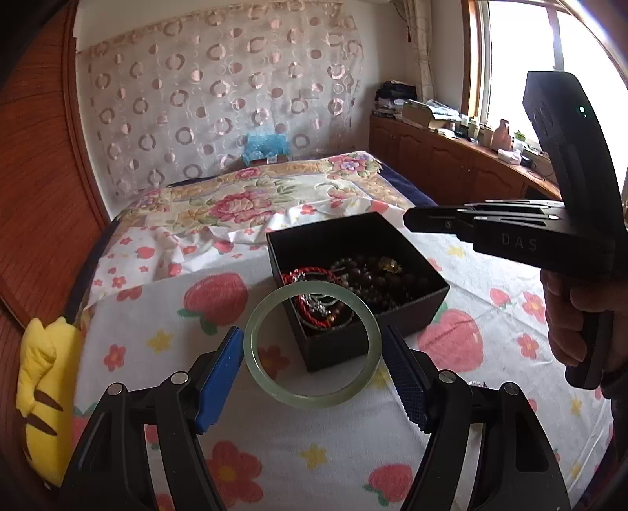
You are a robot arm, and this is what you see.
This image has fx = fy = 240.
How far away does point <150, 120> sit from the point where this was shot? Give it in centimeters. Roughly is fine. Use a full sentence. Seen from the camera, point <150, 120> lies at a depth of 126 centimetres.
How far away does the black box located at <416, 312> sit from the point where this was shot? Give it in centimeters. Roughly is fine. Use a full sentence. Seen from the camera, the black box located at <416, 312> lies at a depth of 18 centimetres.
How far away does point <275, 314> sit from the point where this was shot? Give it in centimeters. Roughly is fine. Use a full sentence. Seen from the camera, point <275, 314> lies at a depth of 23 centimetres.
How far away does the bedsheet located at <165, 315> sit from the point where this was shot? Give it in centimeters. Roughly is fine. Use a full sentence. Seen from the camera, the bedsheet located at <165, 315> lies at a depth of 23 centimetres.
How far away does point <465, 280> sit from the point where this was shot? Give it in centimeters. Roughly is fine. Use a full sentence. Seen from the camera, point <465, 280> lies at a depth of 26 centimetres.
